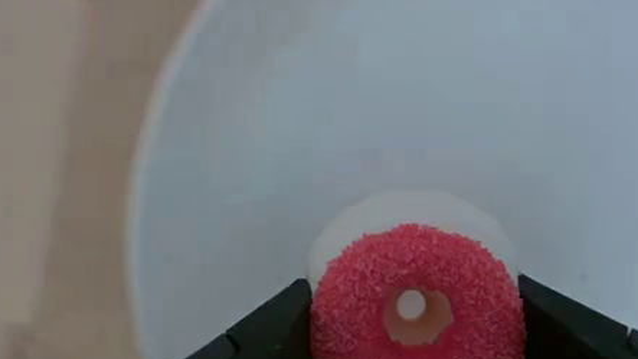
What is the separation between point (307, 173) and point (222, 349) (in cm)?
6.4

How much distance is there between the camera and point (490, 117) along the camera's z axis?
12.0cm

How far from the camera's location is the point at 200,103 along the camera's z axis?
0.125 meters

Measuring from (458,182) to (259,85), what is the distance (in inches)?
2.29

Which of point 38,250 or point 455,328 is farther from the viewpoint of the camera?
point 38,250

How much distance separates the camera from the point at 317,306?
89 mm

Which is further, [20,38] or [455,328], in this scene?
[20,38]

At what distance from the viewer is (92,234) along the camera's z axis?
0.132m

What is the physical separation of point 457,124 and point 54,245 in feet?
0.374

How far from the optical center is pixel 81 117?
128 millimetres

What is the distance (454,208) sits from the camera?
122mm

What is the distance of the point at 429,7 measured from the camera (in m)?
0.118

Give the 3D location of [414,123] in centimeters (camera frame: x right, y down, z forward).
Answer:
(2.5, -1.5, 12.2)

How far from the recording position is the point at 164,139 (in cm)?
12.7

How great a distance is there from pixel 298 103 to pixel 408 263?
5.6cm

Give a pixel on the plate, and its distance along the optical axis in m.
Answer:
(589, 113), 0.118 m

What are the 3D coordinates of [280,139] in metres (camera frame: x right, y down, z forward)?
(-0.010, -0.011, 0.126)

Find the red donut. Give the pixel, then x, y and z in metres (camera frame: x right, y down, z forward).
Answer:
(418,330), at (0.020, 0.030, 0.091)
